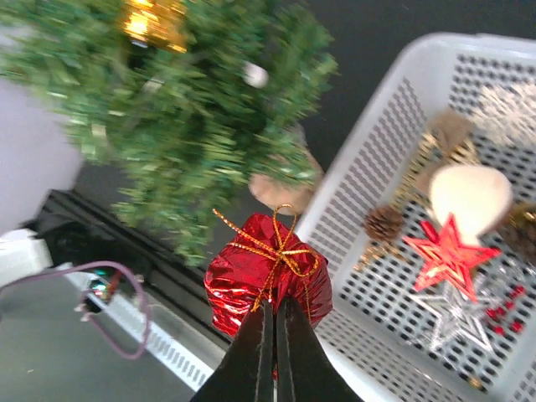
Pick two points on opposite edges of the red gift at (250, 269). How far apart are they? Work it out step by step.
Actual size ≈ 4.0 cm
Edge pixels: (205, 275), (326, 261)
Size in pixels = √((326 − 205)² + (275 − 261)²) = 122 px
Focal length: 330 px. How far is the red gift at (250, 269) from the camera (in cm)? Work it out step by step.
Depth = focal length × actual size ÷ size in pixels = 330 × 4.0 ÷ 122 = 10.8 cm
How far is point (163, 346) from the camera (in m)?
0.507
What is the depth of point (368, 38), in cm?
50.4
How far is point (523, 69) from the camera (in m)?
0.308
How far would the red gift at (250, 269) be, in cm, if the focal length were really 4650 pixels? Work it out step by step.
Depth = focal length × actual size ÷ size in pixels = 4650 × 4.0 ÷ 122 = 152.5 cm
